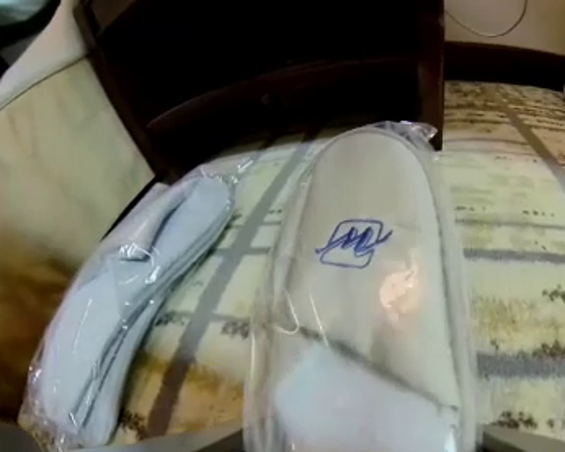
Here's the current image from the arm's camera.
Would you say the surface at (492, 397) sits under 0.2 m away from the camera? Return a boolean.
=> true
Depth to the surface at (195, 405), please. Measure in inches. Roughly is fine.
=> 6 in
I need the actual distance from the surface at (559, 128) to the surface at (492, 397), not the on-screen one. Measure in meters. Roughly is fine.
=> 0.48 m
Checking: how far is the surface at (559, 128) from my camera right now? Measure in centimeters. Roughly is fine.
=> 26 cm
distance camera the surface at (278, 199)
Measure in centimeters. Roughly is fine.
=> 30 cm
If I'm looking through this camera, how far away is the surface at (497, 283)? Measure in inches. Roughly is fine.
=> 5 in
